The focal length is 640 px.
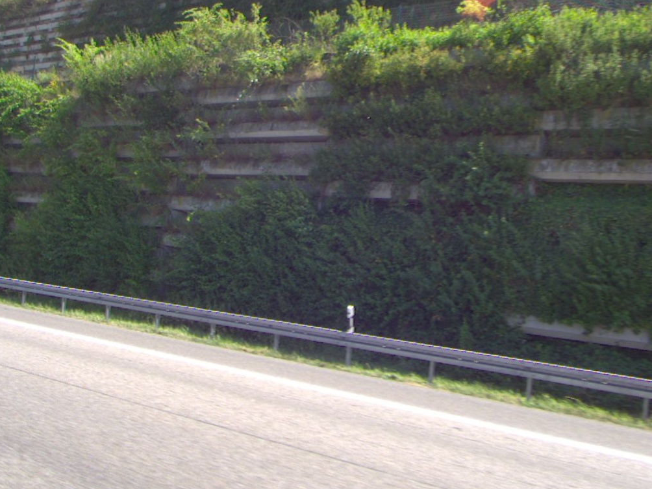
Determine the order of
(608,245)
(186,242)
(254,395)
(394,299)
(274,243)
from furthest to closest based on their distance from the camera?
(186,242) → (274,243) → (394,299) → (608,245) → (254,395)

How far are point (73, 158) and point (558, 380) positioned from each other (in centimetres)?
1993

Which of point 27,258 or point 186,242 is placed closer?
point 186,242

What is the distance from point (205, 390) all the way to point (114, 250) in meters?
14.4

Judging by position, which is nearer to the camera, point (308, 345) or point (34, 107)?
point (308, 345)

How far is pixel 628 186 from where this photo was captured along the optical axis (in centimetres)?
1566

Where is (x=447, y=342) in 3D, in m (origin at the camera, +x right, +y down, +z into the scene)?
(2.98, 2.32, 15.67)

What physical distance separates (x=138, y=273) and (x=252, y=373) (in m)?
11.6

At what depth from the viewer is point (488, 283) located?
51.6 ft

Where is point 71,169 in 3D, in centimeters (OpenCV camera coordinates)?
(-981, -274, 2477)

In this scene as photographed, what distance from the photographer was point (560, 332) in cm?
1489

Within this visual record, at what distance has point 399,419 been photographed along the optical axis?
8517mm

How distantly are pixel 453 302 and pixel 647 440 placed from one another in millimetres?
6467

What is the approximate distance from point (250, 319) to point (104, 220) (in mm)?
9854

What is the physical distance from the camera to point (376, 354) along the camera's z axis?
16233 millimetres

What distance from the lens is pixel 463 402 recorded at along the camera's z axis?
1107 centimetres

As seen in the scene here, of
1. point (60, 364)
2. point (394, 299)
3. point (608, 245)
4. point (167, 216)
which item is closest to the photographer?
point (60, 364)

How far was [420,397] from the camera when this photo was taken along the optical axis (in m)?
10.9

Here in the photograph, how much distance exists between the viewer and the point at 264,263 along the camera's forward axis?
1850cm

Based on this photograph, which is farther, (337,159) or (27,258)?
(27,258)

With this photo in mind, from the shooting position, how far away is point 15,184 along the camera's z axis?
26.6 meters

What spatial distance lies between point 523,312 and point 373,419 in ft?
26.8

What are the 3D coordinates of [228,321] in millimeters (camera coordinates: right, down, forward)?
(-2429, 1849, 15722)
